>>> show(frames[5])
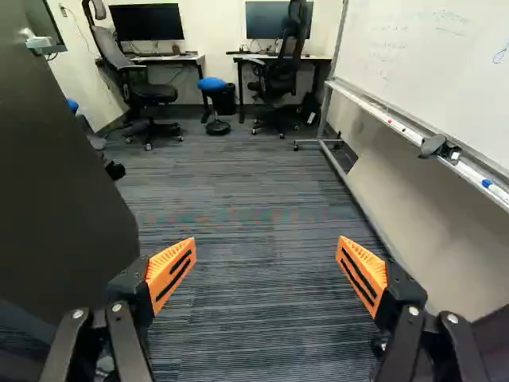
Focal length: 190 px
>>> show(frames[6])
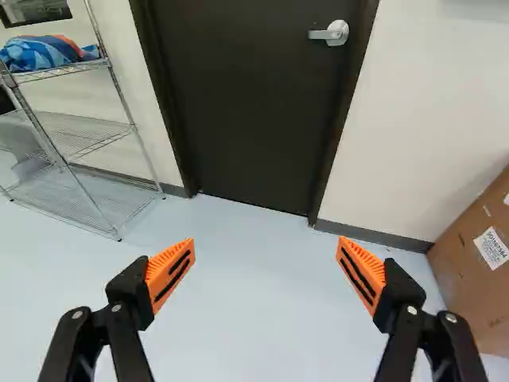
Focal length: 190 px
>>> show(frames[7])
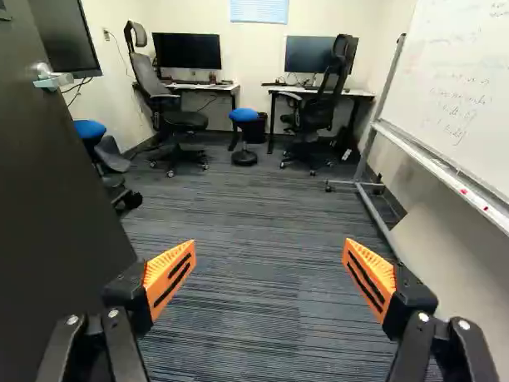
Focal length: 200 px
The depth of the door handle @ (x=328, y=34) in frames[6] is 70 centimeters.
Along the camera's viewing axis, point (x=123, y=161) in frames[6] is 148 centimeters out.
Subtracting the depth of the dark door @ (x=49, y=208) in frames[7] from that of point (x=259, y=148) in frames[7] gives 234 centimeters.
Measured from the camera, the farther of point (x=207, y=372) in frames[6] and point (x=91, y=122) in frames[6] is point (x=91, y=122) in frames[6].
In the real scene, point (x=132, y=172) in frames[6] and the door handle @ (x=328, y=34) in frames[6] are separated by 161 centimeters, point to point.
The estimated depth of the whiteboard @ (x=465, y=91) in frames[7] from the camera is 81 centimeters.
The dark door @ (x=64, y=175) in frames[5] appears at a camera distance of 65 centimeters.
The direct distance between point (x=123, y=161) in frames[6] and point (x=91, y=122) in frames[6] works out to 32 centimeters.
